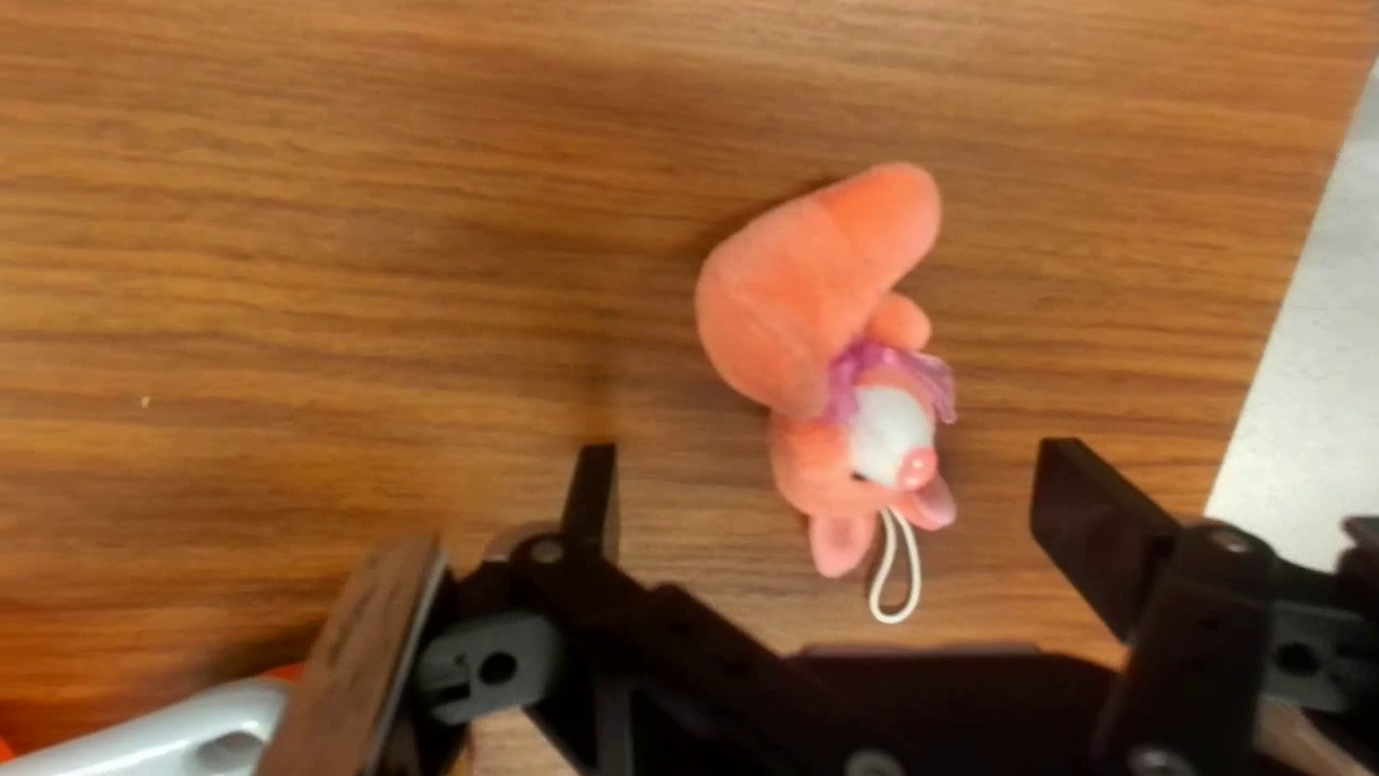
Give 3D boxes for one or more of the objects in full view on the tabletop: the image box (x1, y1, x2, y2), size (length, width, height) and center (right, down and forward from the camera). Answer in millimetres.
- pink plush squirrel toy: [696, 163, 956, 578], [82, 47, 25], [31, 3, 158] mm

